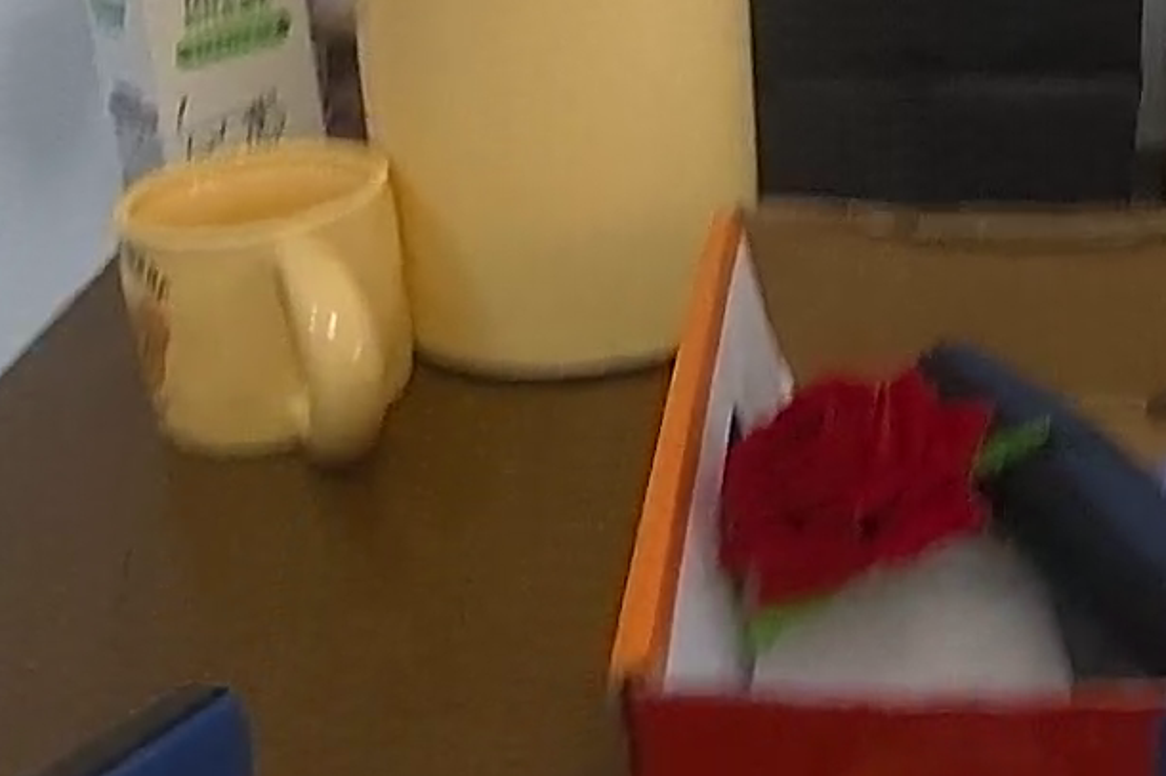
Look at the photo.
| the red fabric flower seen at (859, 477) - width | 4 centimeters |
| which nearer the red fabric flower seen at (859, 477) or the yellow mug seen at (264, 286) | the red fabric flower |
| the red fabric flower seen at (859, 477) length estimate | 6 centimeters |
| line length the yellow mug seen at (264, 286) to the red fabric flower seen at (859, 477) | 22 centimeters |
